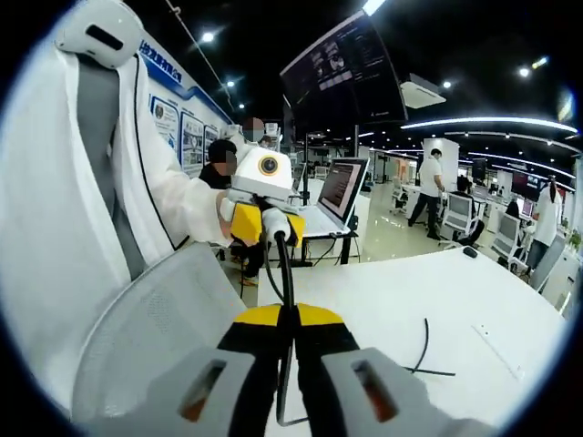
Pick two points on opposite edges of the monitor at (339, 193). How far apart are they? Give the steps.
Real size ≈ 21.7 cm
Endpoints: (332, 213), (352, 158)
Apparent size = √((352 - 332)² + (213 - 158)²) = 59 px
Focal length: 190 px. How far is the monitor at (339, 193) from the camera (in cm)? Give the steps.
Depth = focal length × real size / apparent size = 190 × 21.7 / 59 = 69.9 cm
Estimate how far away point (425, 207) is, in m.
3.48
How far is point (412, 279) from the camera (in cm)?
55.7
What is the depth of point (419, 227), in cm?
349.9
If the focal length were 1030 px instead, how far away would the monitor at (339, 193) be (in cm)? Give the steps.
Depth = focal length × real size / apparent size = 1030 × 21.7 / 59 = 378.8 cm
